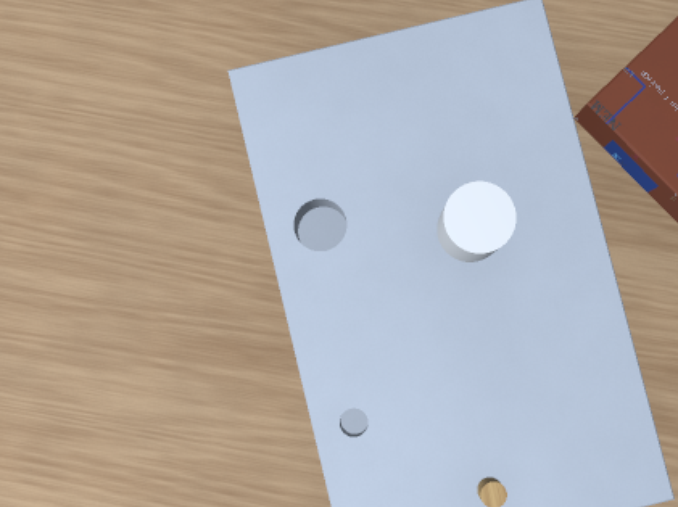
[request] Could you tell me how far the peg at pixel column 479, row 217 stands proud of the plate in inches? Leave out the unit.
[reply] 1.2
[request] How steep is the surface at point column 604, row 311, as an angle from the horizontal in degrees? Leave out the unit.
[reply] 0
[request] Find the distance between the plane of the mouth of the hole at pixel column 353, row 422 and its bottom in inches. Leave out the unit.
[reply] 0.5
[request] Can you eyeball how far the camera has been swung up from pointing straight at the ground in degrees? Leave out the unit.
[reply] 6
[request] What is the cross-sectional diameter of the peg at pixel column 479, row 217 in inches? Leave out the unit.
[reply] 0.9
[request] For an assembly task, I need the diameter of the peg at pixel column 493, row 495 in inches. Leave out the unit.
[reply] 0.3
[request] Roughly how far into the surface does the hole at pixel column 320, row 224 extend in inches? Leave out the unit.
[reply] 0.8
